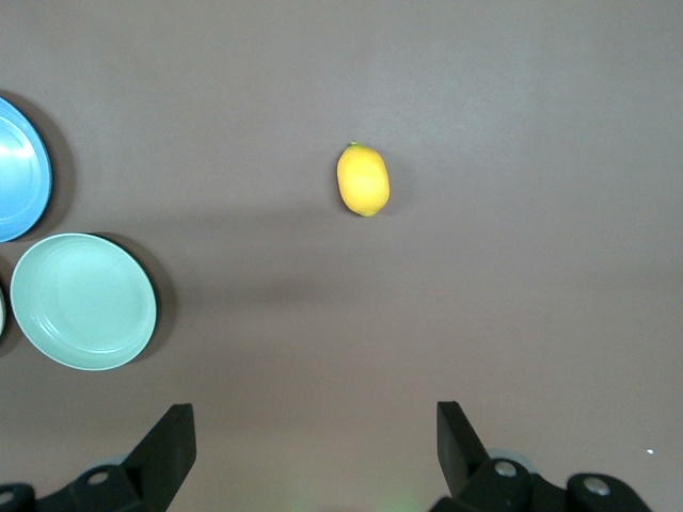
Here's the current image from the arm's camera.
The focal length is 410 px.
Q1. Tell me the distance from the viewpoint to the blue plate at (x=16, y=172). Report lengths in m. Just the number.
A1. 0.532

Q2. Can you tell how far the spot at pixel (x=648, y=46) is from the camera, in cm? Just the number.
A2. 48.7

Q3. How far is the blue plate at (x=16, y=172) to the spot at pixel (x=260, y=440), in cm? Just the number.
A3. 50.1

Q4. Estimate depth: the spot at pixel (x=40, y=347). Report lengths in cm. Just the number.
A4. 57.3

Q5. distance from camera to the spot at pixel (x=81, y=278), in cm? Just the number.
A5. 56.7

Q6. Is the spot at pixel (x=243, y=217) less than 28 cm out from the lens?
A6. No

